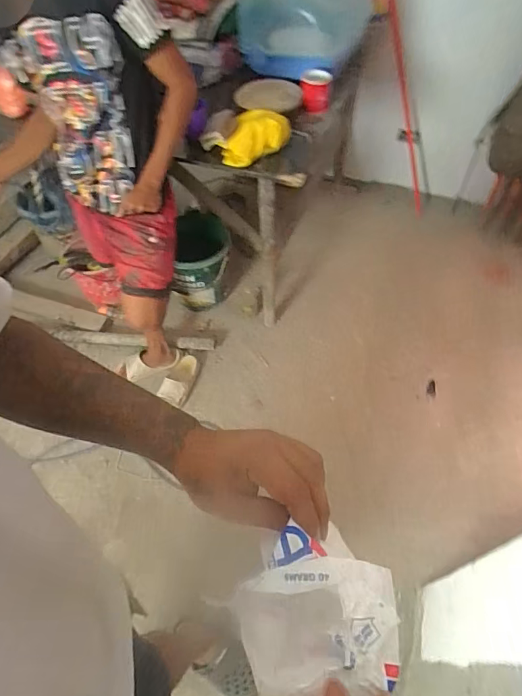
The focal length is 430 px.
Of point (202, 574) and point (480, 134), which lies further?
point (480, 134)

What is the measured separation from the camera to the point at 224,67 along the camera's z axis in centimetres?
149.1

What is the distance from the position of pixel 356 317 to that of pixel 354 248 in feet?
1.331

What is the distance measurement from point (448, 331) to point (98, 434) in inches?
69.96

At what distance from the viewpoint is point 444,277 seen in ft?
6.868

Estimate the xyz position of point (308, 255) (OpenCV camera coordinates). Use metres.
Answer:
(0.239, -0.464, 2.127)

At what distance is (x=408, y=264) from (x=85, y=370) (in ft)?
6.454

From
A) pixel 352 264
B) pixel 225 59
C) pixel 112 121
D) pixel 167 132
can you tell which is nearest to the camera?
pixel 112 121

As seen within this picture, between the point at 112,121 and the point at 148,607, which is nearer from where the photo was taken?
the point at 112,121

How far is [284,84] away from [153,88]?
564mm

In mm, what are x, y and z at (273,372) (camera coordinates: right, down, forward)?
(53, 96, 1739)

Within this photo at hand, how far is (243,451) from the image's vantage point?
35.5 centimetres

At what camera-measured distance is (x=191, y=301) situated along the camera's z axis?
1.872 m

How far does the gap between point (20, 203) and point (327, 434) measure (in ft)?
6.003

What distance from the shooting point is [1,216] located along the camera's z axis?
2151 mm

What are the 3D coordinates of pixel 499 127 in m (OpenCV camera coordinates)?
(1.045, -0.970, 1.838)

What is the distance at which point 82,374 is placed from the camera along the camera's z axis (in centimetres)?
41.0

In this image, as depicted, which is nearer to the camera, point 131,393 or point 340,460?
point 131,393

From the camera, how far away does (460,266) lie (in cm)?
213.3

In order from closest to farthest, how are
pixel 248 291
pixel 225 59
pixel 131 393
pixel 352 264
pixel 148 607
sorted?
pixel 131 393 < pixel 148 607 < pixel 225 59 < pixel 248 291 < pixel 352 264

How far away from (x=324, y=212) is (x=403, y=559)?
1601 millimetres

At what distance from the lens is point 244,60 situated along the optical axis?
148.9 centimetres

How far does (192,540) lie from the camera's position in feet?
4.599
